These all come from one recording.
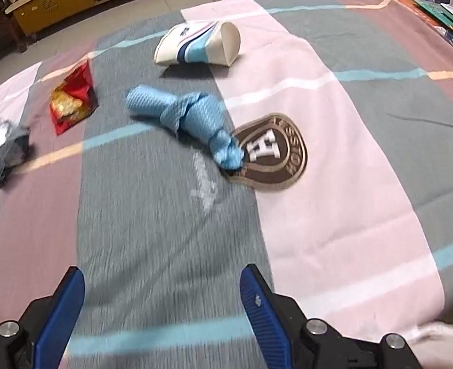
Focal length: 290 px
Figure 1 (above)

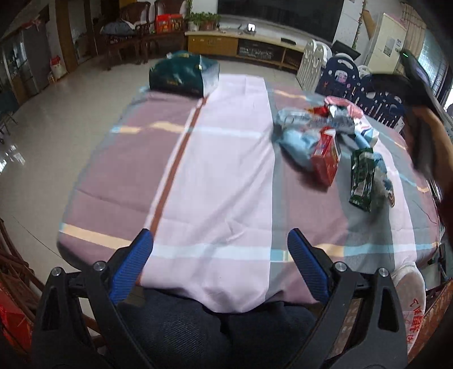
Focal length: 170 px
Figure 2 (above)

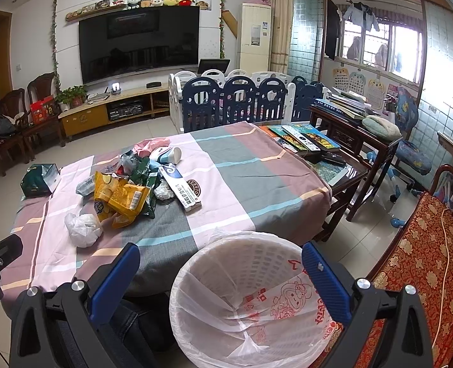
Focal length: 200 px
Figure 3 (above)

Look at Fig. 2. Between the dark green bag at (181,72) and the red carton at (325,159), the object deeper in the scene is the dark green bag.
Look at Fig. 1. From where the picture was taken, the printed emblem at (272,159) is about 23.3 cm away.
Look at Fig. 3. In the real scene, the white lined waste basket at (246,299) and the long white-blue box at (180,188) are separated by 33.2 cm, point to point.
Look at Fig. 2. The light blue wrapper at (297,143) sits 24.5 cm from the camera.
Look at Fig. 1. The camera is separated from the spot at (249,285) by 11.1 cm.
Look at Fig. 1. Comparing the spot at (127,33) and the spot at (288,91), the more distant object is the spot at (127,33).
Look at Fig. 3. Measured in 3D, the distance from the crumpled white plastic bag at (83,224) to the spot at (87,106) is 221.8 cm.
